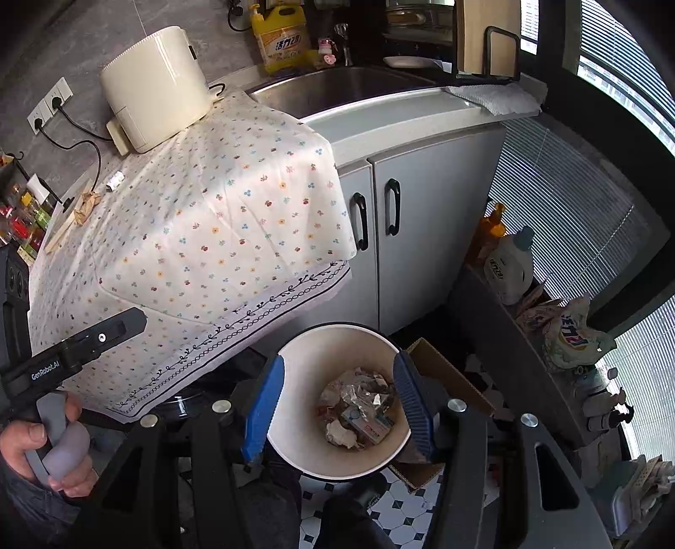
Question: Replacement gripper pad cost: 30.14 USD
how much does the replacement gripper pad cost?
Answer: The replacement gripper pad costs 30.14 USD.

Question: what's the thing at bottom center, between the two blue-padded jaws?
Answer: A bin with trash in it

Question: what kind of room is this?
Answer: A home kitchen

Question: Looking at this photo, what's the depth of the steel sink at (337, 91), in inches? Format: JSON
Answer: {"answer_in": 20.7}

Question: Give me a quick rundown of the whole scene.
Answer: A kitchen corner with a counter partly covered by a floral cloth, a cream appliance on top and a metal sink next to grey cabinets. Below, a round bin holding some trash sits between the gripper jaws, with a cardboard box beside it. Bottles and bags sit on a ledge by the window blinds on the right, and a hand holds another gripper device on the left.

